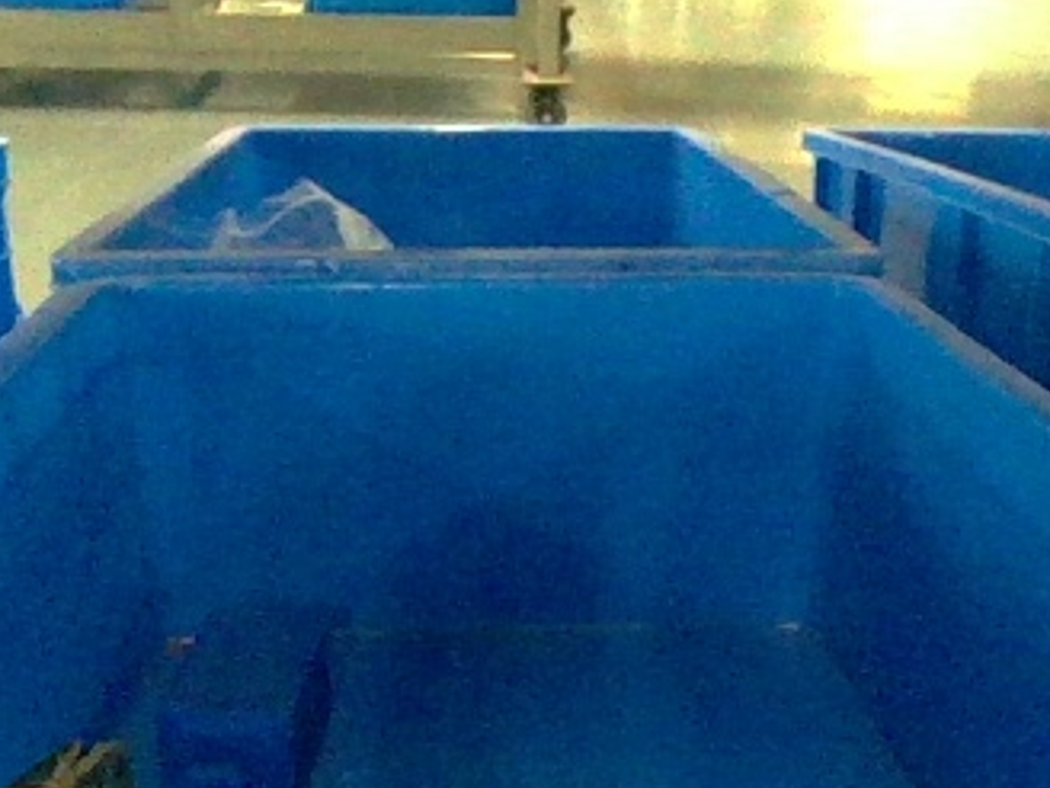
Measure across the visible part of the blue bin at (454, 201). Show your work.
Physical size ~ 34.0 cm
Edges: (135, 205), (797, 198)
Apparent size = sqrt((797 - 135)**2 + (205 - 198)**2) = 662 px
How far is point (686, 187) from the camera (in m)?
0.932
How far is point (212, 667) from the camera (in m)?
0.447
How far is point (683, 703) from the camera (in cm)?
51.1
